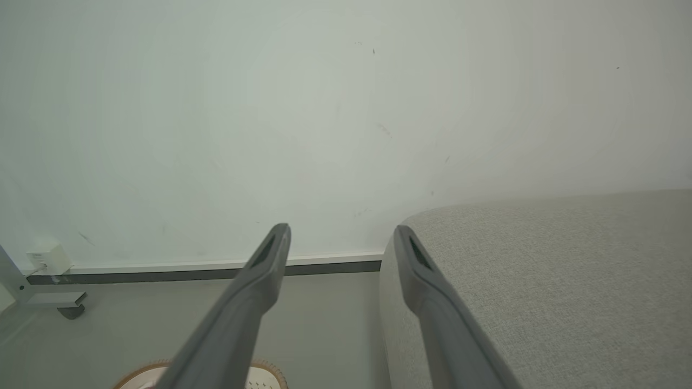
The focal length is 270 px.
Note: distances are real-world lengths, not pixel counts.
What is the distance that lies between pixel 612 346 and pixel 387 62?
58.2 centimetres

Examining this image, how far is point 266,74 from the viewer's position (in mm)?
573

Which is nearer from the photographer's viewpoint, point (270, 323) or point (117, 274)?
point (270, 323)

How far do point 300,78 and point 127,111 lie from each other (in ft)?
1.390

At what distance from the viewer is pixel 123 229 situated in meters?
0.765

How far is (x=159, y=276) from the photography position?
0.844m

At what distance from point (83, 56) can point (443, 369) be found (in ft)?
2.844

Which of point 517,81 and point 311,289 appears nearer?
point 517,81

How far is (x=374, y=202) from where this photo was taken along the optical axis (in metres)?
0.726

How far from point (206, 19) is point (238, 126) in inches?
8.58

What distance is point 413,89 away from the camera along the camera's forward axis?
58.7 centimetres

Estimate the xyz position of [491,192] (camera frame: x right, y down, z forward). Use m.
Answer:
(0.398, -0.065, 0.710)

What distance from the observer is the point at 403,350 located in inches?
12.71

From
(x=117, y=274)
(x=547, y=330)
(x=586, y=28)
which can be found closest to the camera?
(x=547, y=330)

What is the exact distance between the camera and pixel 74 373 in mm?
581

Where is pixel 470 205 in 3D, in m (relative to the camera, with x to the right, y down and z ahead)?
(0.219, -0.019, 0.456)

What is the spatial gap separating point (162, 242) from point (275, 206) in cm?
38.1

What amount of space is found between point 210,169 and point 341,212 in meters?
0.360

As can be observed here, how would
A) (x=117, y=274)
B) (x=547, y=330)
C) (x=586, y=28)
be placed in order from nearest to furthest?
(x=547, y=330) → (x=586, y=28) → (x=117, y=274)

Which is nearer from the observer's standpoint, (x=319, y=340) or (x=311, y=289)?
(x=319, y=340)

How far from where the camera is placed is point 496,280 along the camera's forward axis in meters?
0.291

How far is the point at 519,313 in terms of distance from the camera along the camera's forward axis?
25.2 centimetres

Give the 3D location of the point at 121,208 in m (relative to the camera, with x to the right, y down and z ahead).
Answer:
(-0.636, -0.020, 0.731)
